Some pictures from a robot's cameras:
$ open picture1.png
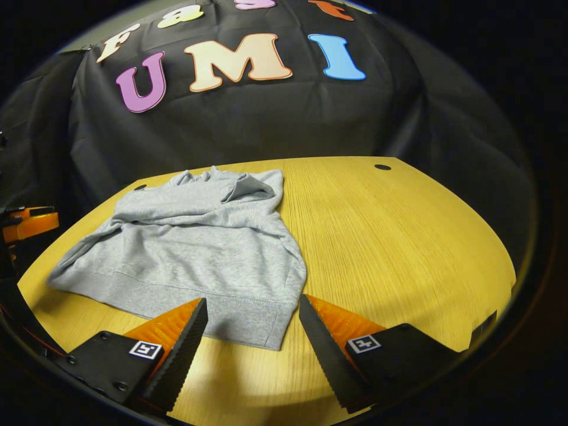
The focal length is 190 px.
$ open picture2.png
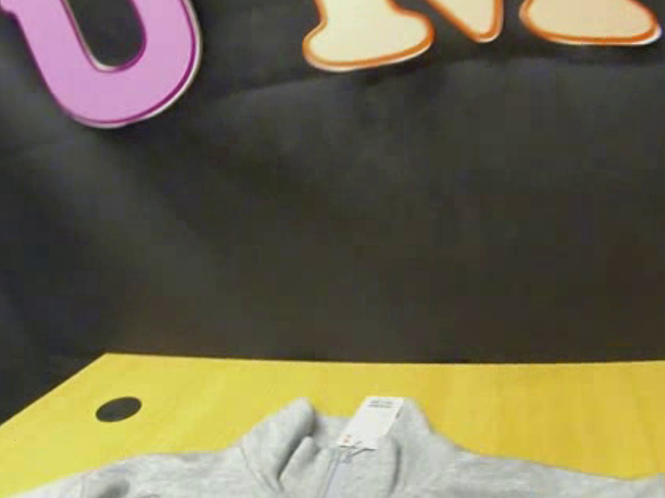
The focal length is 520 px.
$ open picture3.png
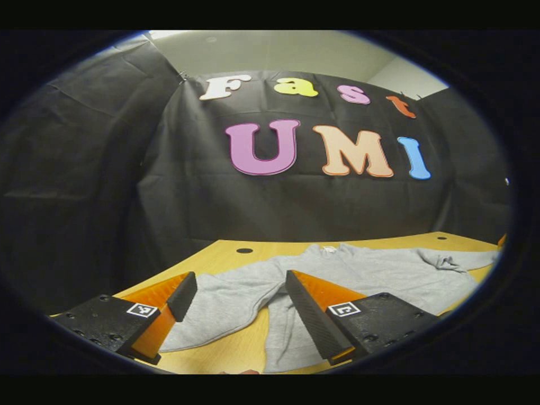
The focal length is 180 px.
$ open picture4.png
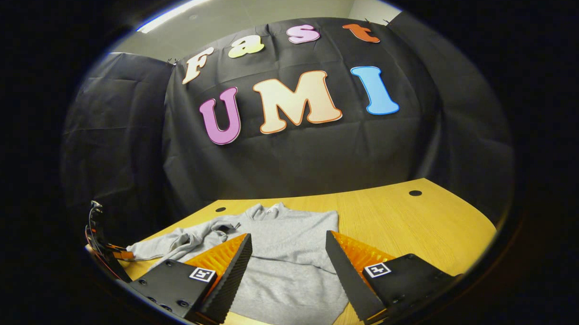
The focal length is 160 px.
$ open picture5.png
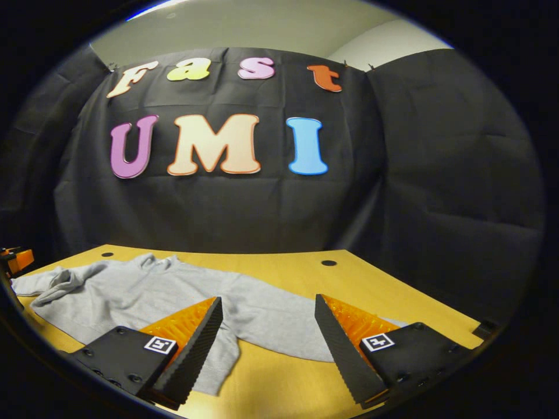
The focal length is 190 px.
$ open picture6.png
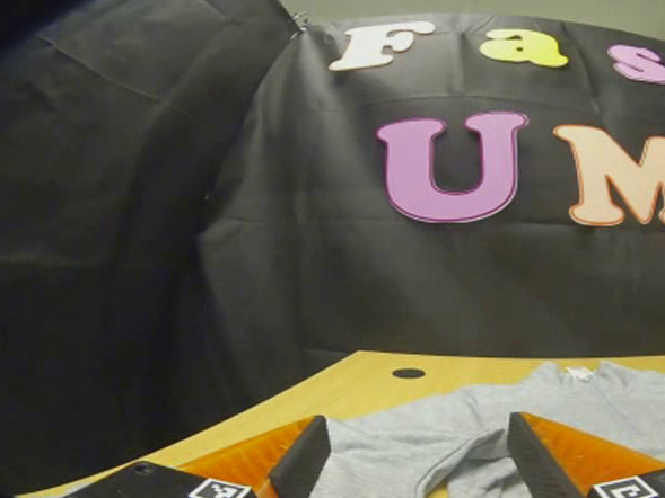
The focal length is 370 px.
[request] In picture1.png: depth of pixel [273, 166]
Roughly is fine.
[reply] 60 cm
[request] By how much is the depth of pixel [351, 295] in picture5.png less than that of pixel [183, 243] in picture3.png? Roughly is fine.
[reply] 31 cm
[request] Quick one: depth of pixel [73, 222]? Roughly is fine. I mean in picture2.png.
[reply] 61 cm
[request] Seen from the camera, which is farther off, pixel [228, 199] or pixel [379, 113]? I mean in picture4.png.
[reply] pixel [228, 199]
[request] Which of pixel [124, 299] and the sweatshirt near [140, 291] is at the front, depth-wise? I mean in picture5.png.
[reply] pixel [124, 299]
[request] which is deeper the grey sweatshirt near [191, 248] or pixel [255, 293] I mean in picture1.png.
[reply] the grey sweatshirt near [191, 248]
